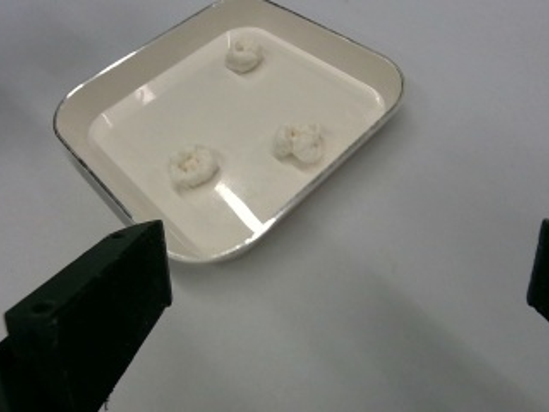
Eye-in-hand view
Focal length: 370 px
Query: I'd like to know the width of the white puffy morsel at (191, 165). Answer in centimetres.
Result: around 2.3 centimetres
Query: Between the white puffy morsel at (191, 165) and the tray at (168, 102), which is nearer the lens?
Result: the white puffy morsel
